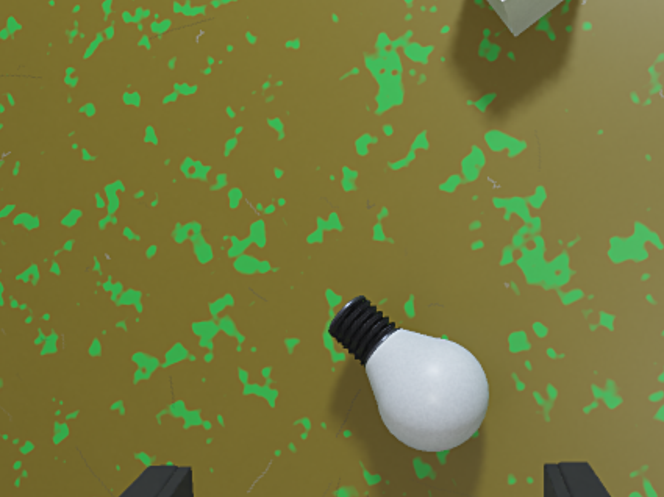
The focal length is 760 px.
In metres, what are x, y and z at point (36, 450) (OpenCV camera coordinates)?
(-0.091, 0.063, 0.246)

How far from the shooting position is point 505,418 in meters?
0.194

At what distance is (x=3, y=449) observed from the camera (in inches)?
9.88

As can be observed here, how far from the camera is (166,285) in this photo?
0.776 ft

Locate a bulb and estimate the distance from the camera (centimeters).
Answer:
(414,379), 17.7 centimeters

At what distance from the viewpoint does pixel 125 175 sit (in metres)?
0.247

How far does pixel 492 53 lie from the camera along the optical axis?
0.680 feet

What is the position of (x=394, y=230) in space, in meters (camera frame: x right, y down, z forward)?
(0.018, -0.005, 0.212)

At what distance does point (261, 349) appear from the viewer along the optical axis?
22.2cm

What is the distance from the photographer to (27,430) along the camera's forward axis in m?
0.248

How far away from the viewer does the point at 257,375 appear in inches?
8.73
